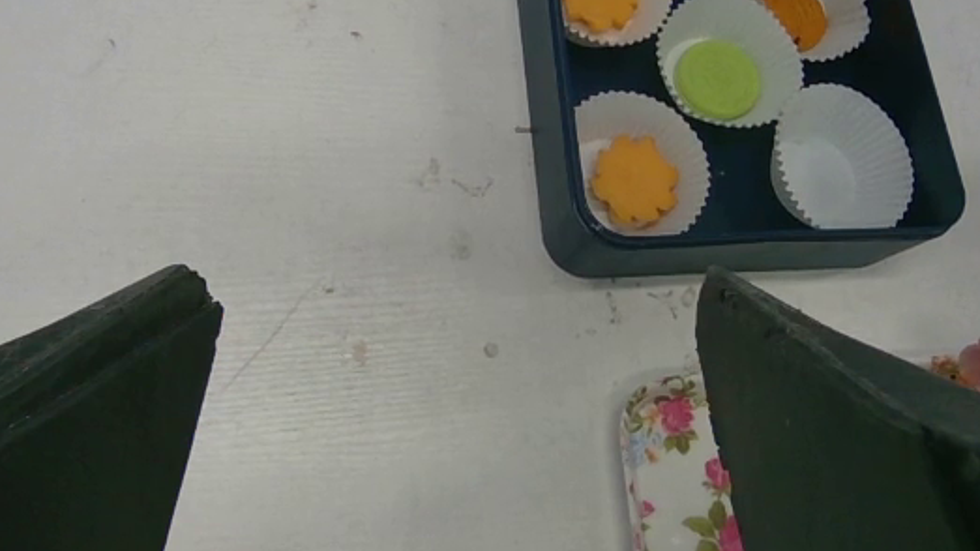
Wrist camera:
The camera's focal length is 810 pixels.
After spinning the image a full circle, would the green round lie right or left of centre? Right.
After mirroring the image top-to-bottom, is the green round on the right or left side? Right.
